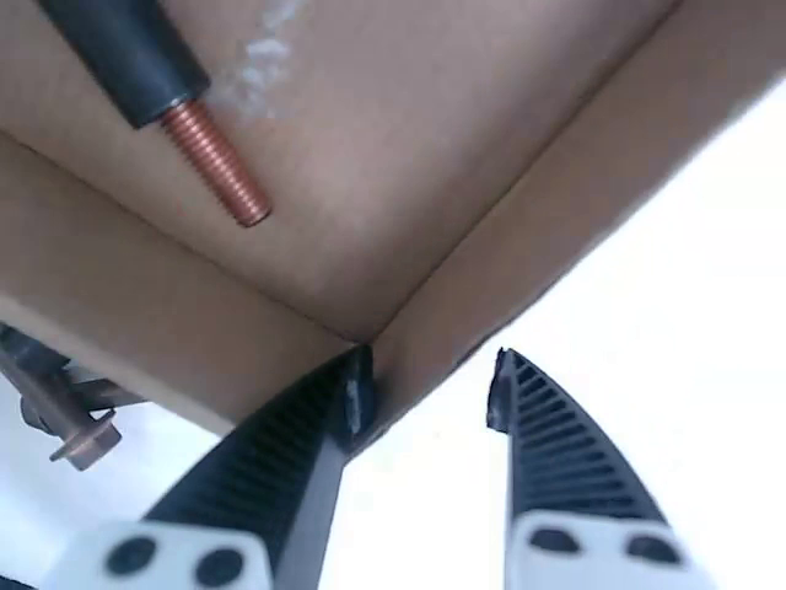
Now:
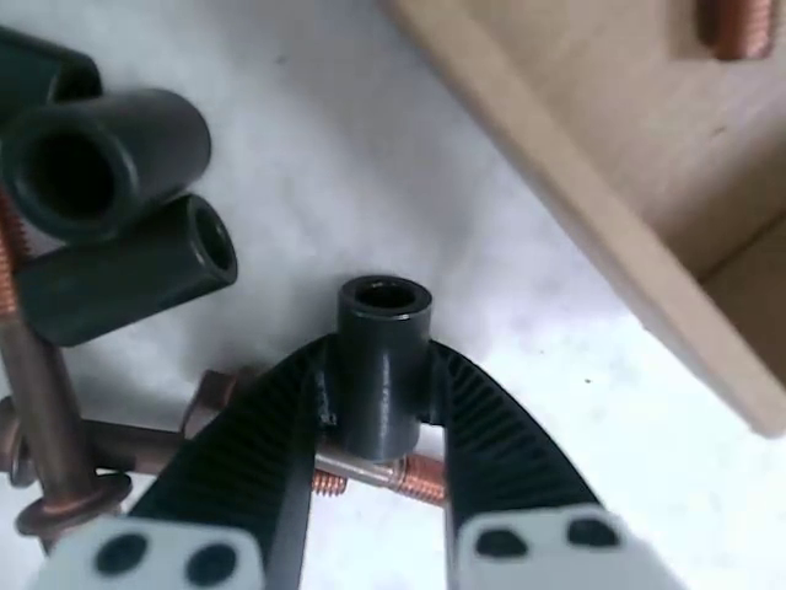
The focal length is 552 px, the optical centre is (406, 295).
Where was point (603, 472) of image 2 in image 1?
[459, 394]
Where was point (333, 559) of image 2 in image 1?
hidden
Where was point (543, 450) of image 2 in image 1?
on the gripper
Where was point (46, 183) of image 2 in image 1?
out of view
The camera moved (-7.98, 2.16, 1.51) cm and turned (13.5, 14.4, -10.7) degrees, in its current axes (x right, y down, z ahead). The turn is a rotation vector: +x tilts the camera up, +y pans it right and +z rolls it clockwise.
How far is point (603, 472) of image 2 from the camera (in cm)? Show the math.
Match in image 1: (459, 394)
Lens distortion: small
With the camera's turn undone = (459, 394) rotated by (-13.5, -14.4, 10.7) degrees = (284, 535)
Shift in x = 284 - 603 = -319 px
Pixels from centre = 284 - 406 = -122 px
Depth = (focal length * move right - pixels from centre * move ahead) / shift = (552 * (-7.98) - (-122) * 1.51) / (-319) = (-4404.96 - (-184.22)) / (-319) = -4220.74 / (-319) = 13.2 cm
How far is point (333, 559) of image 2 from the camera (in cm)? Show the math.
Match in image 1: hidden, so can't triangulate
Depth by eye ≈ 13.8 cm
